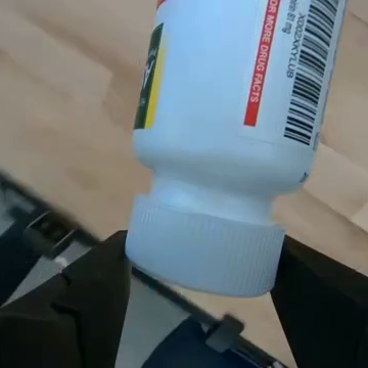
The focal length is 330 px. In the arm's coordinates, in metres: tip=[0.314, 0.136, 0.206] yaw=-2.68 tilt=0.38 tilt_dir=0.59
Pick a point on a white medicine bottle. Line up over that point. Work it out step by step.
White medicine bottle: at (239, 92)
Going straight down, the gripper lands at: (202, 241)
Error right in the picture ≈ 0.010 m
Error up in the picture ≈ 0.050 m
Picture right, in the arm's axes = (cos(yaw), sin(yaw)) = (cos(-2.68), sin(-2.68)) = (-0.895, -0.445)
Picture up, in the arm's axes = (-sin(yaw), cos(yaw)) = (0.445, -0.895)
Move = error right × picture right + error up × picture up = 0.010 × (-0.895, -0.445) + 0.050 × (0.445, -0.895) = (0.013, -0.049) m
New position = tip + move = (0.314, 0.136) + (0.013, -0.049) = (0.327, 0.087) m
Length of the move = √(0.013² + (-0.049)²) = 0.051 m
Lined up already (within 0.02 m)? 0.051 ≥ 0.02, so no
